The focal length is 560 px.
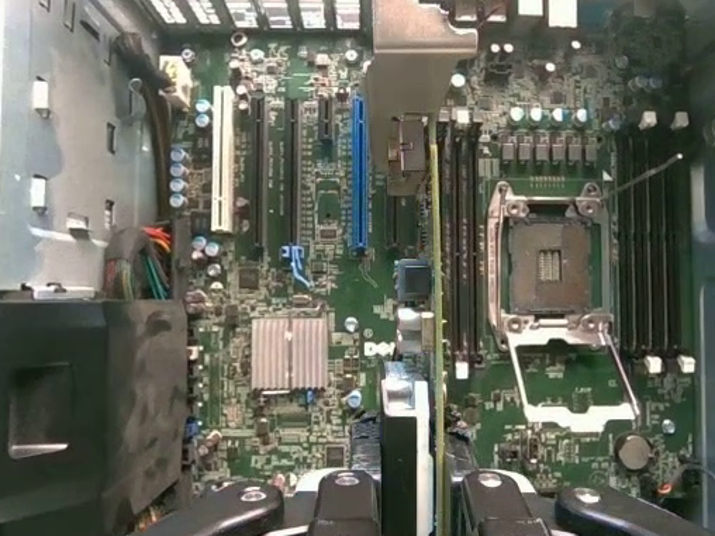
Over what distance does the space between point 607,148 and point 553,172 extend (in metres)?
0.038

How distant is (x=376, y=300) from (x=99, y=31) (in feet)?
0.660

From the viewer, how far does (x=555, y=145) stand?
33.5 centimetres

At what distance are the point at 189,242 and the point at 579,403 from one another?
254 millimetres

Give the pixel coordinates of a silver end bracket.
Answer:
(418, 51)

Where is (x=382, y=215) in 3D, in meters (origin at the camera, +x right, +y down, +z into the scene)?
(0.015, -0.032, 0.337)

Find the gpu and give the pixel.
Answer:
(437, 331)

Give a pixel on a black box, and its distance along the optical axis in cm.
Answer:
(61, 417), 20.7 cm

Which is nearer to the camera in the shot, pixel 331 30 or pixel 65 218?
pixel 65 218

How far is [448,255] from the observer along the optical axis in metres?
0.334

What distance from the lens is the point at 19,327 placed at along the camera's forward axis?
7.69 inches

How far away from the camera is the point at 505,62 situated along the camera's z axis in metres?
0.339

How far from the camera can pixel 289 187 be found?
1.111 feet

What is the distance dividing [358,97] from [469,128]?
0.069 metres

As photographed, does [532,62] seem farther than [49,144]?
Yes

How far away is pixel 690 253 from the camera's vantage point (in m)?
0.335

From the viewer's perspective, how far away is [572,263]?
0.334m

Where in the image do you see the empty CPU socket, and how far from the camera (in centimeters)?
(548, 263), 33.4 centimeters

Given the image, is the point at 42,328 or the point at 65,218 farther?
the point at 65,218

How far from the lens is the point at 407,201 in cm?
33.6

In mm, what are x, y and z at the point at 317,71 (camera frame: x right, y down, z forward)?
(-25, -122, 343)

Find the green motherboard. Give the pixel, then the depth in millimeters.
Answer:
(299,277), 320 millimeters
